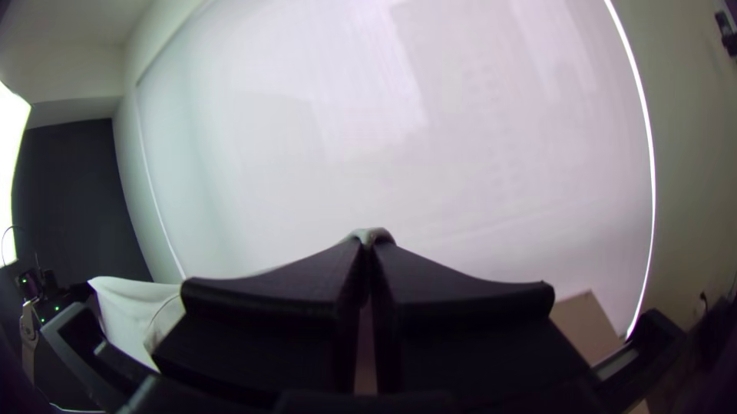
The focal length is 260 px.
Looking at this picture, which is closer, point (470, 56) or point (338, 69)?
point (470, 56)

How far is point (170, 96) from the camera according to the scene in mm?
825

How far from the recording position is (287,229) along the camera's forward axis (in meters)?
0.721

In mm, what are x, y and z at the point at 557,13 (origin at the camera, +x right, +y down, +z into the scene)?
(447, -380, 408)

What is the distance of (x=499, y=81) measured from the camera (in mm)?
496

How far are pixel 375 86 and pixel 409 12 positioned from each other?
0.655 feet

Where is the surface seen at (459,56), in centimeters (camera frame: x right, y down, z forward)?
(20.2, -26.0, 51.2)

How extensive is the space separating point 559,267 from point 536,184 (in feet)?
0.773

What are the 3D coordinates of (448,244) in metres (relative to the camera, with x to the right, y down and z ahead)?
(0.193, 0.166, 0.589)

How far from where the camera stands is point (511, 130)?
50.7cm

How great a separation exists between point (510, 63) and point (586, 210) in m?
0.397

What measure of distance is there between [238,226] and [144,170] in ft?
2.448

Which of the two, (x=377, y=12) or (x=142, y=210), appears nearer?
(x=377, y=12)

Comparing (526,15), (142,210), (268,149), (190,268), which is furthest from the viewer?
(142,210)

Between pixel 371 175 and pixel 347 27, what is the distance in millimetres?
369

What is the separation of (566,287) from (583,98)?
479 mm

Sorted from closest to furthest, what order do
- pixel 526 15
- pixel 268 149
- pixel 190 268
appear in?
pixel 526 15 < pixel 268 149 < pixel 190 268

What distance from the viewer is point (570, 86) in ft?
1.450

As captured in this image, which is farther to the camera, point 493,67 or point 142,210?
point 142,210

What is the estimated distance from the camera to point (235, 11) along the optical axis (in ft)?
2.196

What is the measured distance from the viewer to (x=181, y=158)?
843mm

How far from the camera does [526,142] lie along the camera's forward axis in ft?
1.643

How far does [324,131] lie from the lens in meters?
0.638
